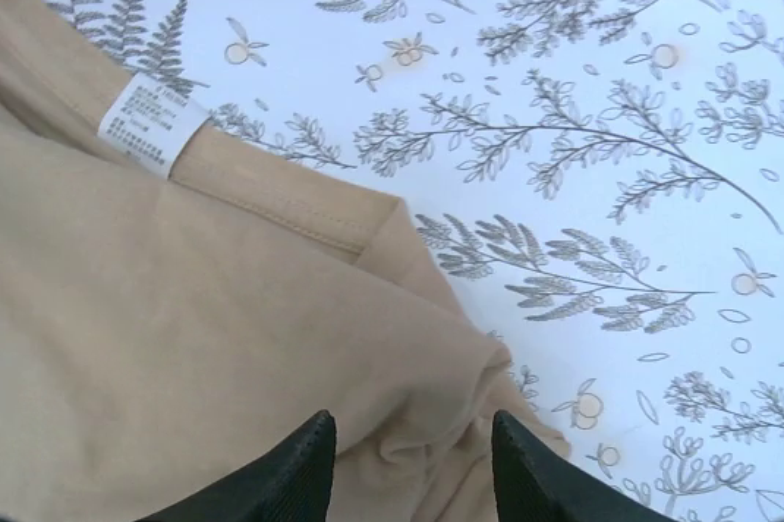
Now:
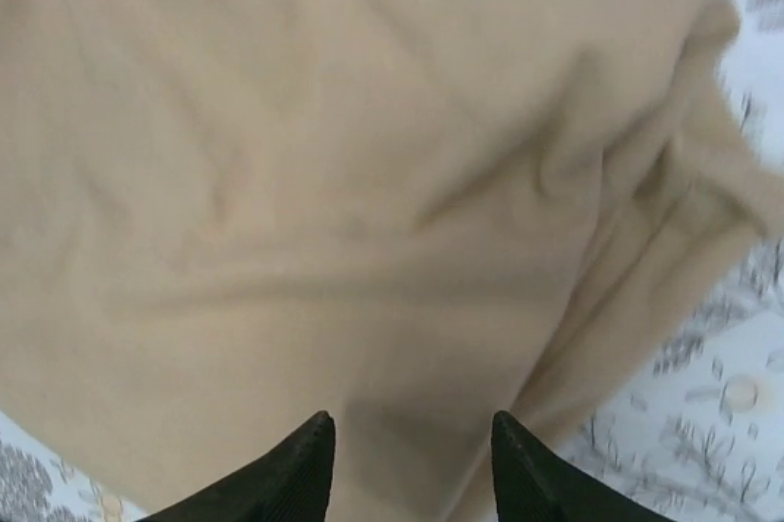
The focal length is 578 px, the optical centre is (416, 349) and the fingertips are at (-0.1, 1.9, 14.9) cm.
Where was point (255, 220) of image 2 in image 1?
[128, 469]
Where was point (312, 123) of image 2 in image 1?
[182, 385]
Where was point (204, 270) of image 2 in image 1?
[71, 515]
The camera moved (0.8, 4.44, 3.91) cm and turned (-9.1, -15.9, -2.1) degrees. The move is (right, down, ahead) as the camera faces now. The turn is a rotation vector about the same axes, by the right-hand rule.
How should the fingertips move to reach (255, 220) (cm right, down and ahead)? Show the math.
In image 1: (128, 469)
Lens distortion: small
Corrected for the turn = (128, 469) rotated by (9.1, 15.9, 2.1) degrees = (309, 362)
Parallax in y = 362 - 220 = 142 px
Pixels from centre = 362 - 349 = 13 px
Depth = (focal length × move down - pixels from centre × move ahead) / parallax = (578 × 4.44 - 13 × 3.91) / 142 = (2566.32 - 50.83) / 142 = 2515.49 / 142 = 17.7 cm
Right of the camera = (x - centre x) × depth / focal length = (255 - 416) × 17.7 / 578 = -4.9 cm
Down from the camera = (y - centre y) × depth / focal length = (220 - 349) × 17.7 / 578 = -4.0 cm
From the fingertips = (right, down, depth) - fingertips = (-4.9, -4.0, 17.7) - (-0.1, 1.9, 14.9) = (-4.8, -5.9, 2.8) cm
Is that point where the fingertips would close? no
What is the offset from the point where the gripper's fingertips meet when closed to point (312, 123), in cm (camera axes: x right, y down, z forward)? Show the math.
In image 1: (182, 385)
Lens distortion: small
Corrected for the turn = (182, 385) rotated by (9.1, 15.9, 2.1) degrees = (354, 288)
Parallax in y = 288 - 123 = 165 px
Pixels from centre = 288 - 349 = -61 px
Depth = (focal length × move down - pixels from centre × move ahead) / parallax = (578 × 4.44 - (-61) × 3.91) / 165 = (2566.32 - (-238.51)) / 165 = 2804.83 / 165 = 17.0 cm
Right of the camera = (x - centre x) × depth / focal length = (312 - 416) × 17.0 / 578 = -3.1 cm
Down from the camera = (y - centre y) × depth / focal length = (123 - 349) × 17.0 / 578 = -6.6 cm
From the fingertips = (right, down, depth) - fingertips = (-3.1, -6.6, 17.0) - (-0.1, 1.9, 14.9) = (-3.0, -8.5, 2.1) cm
Is that point where the fingertips would close? no
